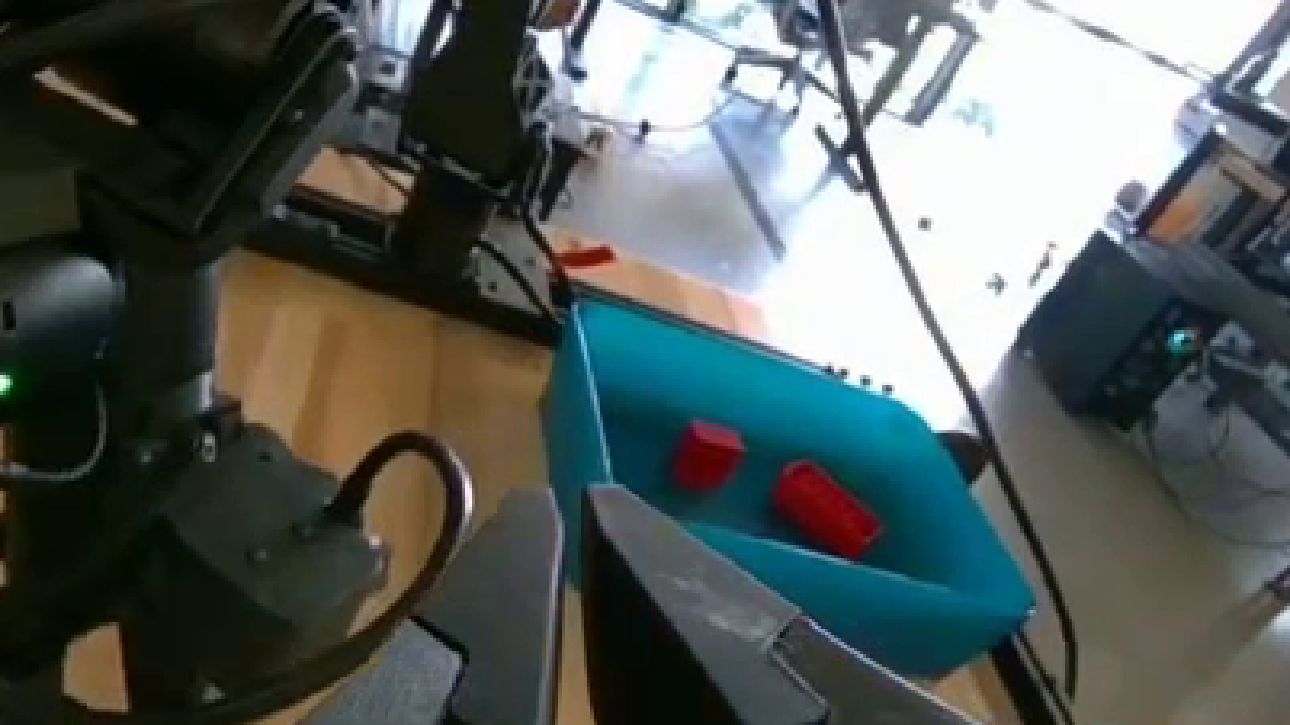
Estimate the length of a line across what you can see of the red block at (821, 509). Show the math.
Physical size ~ 6.2 cm
Opposite edges: (783, 476), (865, 547)
Size in pixels = sqrt((865 - 783)**2 + (547 - 476)**2) = 108 px
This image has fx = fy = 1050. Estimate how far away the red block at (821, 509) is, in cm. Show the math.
Distance = focal length * physical size / size in pixels = 1050 * 6.2 / 108 = 60.3 cm
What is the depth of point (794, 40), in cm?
427.7
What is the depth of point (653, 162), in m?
3.595
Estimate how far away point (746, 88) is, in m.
4.568
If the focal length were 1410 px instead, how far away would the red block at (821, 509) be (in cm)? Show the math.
Distance = focal length * physical size / size in pixels = 1410 * 6.2 / 108 = 80.9 cm
